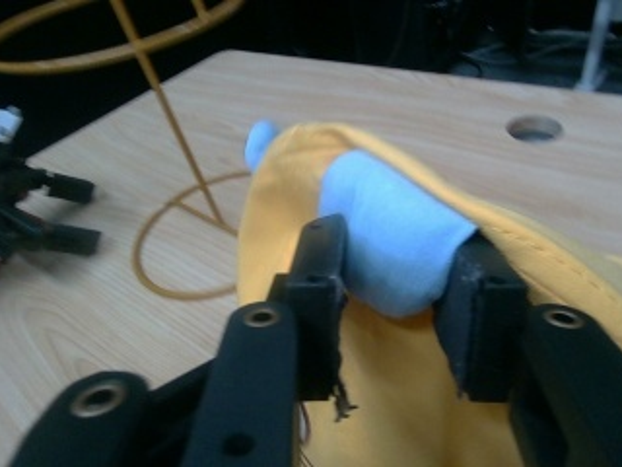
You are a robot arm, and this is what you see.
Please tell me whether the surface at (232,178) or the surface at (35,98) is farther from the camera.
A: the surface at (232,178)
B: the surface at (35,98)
B
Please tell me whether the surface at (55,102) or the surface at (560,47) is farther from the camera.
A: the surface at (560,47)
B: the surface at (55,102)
A
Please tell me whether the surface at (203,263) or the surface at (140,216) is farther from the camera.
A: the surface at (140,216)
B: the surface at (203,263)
A
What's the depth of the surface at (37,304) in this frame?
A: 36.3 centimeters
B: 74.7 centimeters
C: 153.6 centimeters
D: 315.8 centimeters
A
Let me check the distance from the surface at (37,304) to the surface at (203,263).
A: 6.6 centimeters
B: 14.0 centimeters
B
